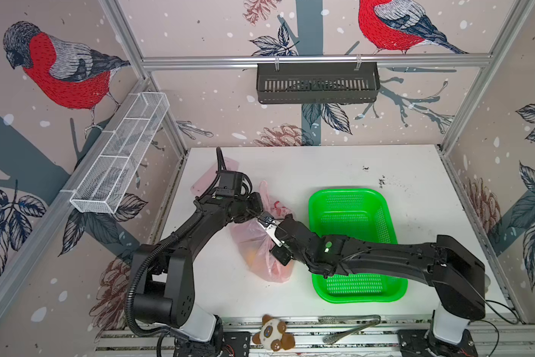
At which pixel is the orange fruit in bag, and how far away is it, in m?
(250, 258), 0.859 m
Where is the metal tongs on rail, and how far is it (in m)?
(331, 319), 0.804 m
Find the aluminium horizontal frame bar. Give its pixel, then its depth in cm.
(272, 60), 94.0 cm
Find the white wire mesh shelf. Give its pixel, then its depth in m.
(102, 189), 0.714 m
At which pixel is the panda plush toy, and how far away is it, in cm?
(272, 335), 73.8 cm
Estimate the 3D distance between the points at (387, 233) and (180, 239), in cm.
62.9
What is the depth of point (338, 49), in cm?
97.4
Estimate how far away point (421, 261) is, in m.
0.477
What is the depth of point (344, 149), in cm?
126.0
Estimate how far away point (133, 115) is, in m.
0.897
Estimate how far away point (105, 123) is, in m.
0.816
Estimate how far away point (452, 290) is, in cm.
43.6
